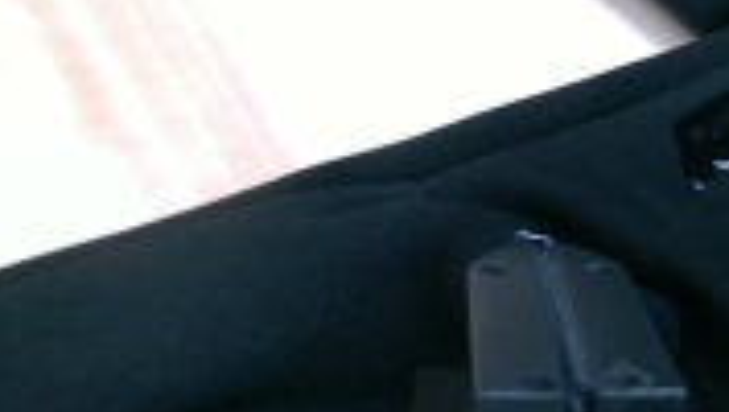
Taking 60 millimetres as the threshold, is the spot at (170, 236) beyond it from the camera?
A) No B) Yes
B
Looking at this photo, what's the depth of the spot at (496, 261)?
A) 97 millimetres B) 196 millimetres C) 24 millimetres D) 48 millimetres
A
How much distance separates the camera from the spot at (533, 224)?
A) 54 millimetres B) 107 millimetres C) 14 millimetres D) 27 millimetres
B
Please report the distance between the lens and the spot at (158, 72).
A) 142 millimetres B) 241 millimetres
A
